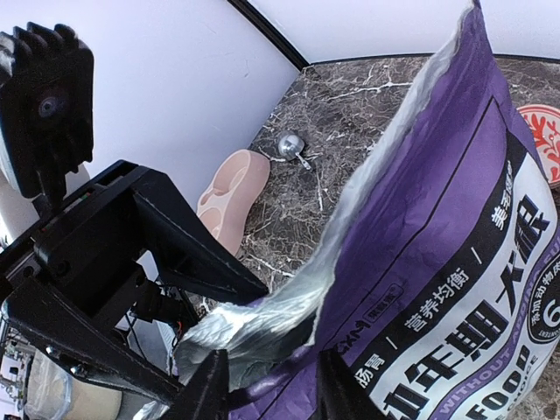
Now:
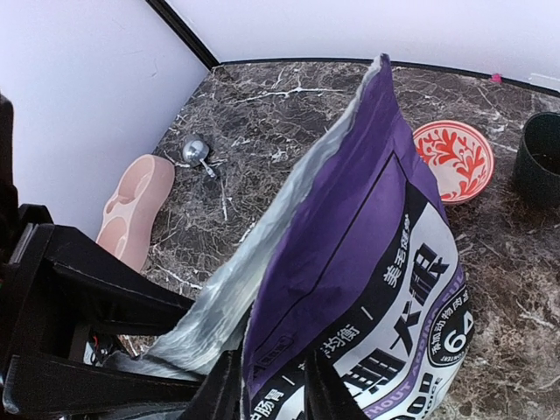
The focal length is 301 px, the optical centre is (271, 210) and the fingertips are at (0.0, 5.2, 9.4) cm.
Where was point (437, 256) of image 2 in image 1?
[538, 211]
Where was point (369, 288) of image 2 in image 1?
[479, 226]
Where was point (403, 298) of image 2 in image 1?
[509, 246]
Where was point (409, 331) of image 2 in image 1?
[513, 285]
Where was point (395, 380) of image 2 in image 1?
[497, 343]
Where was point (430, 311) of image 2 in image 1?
[532, 271]
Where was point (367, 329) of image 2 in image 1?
[475, 275]
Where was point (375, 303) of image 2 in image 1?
[484, 244]
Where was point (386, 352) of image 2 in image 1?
[492, 305]
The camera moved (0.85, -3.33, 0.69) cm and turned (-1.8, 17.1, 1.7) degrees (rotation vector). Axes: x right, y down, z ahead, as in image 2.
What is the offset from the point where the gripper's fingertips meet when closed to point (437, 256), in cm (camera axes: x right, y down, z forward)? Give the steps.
In image 1: (538, 211)
Lens distortion: too large to triangulate
Depth ≈ 13.8 cm
Right of the camera ≈ 8.5 cm
Down from the camera ≈ 2.4 cm
Offset = (right, down, depth) - fingertips = (8.5, 2.4, 13.8) - (0.0, 5.2, 9.4) = (8.5, -2.8, 4.4) cm
Between the fingers? no
